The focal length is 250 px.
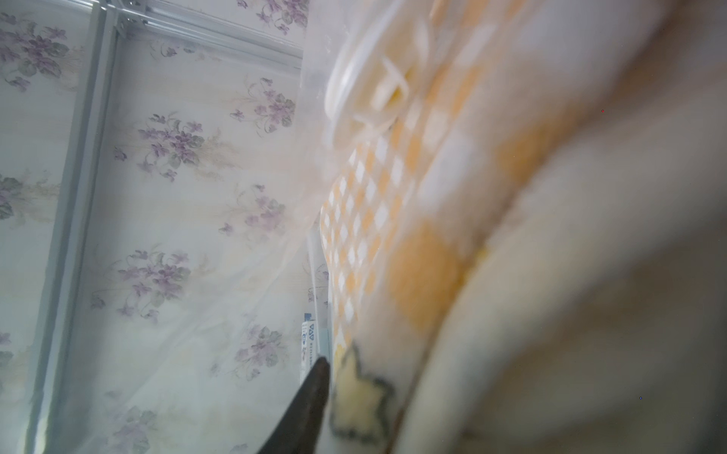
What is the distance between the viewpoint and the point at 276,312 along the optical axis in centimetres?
48.9

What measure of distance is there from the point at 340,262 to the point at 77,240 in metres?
0.438

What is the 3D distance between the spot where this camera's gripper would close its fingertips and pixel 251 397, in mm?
478

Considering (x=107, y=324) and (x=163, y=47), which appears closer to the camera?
(x=107, y=324)

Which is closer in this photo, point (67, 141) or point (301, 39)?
point (67, 141)

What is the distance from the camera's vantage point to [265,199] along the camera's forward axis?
0.507 m

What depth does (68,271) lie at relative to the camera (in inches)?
14.31

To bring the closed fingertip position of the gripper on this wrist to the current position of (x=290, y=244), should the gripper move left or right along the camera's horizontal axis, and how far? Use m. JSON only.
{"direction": "left", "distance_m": 0.151}

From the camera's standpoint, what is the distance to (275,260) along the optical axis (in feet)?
1.639

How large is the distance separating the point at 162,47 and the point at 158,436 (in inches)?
24.66

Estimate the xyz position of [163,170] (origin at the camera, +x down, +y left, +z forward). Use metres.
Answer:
(-0.092, 0.357, 0.450)

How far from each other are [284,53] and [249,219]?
332mm

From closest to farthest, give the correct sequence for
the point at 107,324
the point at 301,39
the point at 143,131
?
the point at 107,324
the point at 143,131
the point at 301,39

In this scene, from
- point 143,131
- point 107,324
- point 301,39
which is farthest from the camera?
point 301,39

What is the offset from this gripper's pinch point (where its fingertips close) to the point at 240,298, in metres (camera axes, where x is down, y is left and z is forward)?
(0.074, 0.230, 0.374)

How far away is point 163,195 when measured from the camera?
44.5cm

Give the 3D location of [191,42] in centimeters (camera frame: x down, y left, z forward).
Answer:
(-32.9, 33.3, 48.9)

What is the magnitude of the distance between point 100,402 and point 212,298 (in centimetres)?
19.5

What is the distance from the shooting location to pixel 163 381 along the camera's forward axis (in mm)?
415

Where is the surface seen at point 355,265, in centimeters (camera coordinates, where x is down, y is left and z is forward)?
(2.5, 0.6, 16.9)

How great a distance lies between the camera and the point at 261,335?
475mm

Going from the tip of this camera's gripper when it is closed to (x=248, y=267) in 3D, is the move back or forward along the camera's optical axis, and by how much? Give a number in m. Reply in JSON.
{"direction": "forward", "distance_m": 0.386}

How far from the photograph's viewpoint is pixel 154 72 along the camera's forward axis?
462mm

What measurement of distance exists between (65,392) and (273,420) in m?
0.302

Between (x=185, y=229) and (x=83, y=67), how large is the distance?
0.914 ft

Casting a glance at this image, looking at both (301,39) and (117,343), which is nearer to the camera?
(117,343)

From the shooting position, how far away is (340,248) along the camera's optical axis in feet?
0.700
